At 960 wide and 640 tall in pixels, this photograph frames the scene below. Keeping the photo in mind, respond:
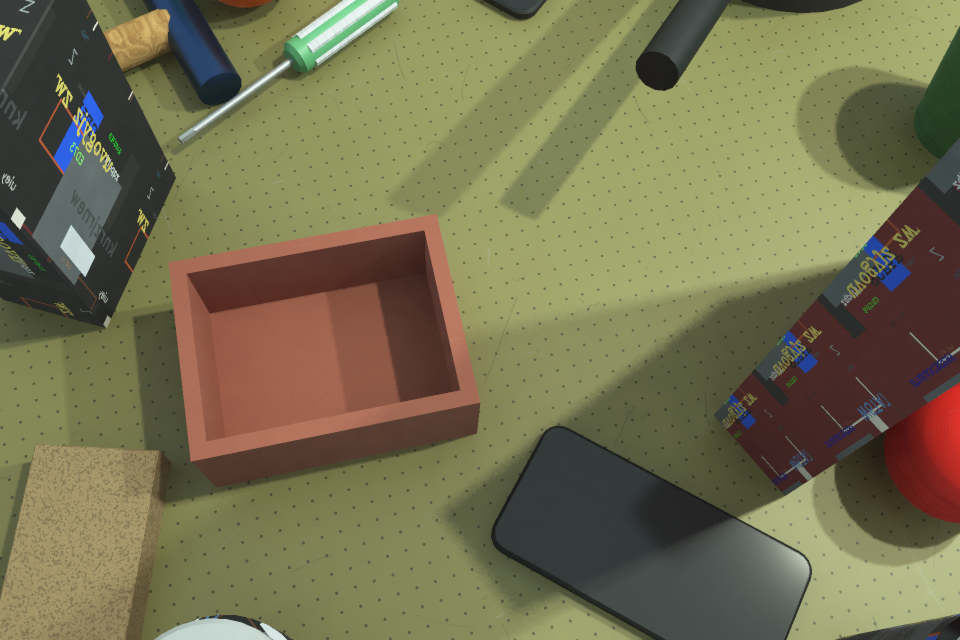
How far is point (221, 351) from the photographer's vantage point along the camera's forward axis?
0.513 m

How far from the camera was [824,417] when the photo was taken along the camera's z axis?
41.5 cm

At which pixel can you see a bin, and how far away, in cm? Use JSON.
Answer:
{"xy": [321, 350], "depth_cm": 51.5}

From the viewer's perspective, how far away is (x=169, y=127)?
1.864 feet

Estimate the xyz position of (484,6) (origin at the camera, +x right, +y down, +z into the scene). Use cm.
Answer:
(0.3, -19.8, 60.9)

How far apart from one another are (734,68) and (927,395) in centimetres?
31.1

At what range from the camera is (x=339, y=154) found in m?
0.565

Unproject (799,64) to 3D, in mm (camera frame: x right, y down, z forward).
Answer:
(199, -159, 600)

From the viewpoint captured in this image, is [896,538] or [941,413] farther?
[896,538]

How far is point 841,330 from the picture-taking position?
1.202 feet

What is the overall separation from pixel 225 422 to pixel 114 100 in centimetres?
16.8

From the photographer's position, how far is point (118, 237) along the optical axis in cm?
50.4

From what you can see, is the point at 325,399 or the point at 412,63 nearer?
the point at 325,399

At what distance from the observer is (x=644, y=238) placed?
0.550 metres

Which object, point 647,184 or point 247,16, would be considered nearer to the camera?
point 647,184

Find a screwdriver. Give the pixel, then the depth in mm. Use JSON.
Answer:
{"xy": [312, 47], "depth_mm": 568}

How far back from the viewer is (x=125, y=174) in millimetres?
493

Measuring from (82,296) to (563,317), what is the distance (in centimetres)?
25.0

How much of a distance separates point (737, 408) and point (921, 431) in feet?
0.278
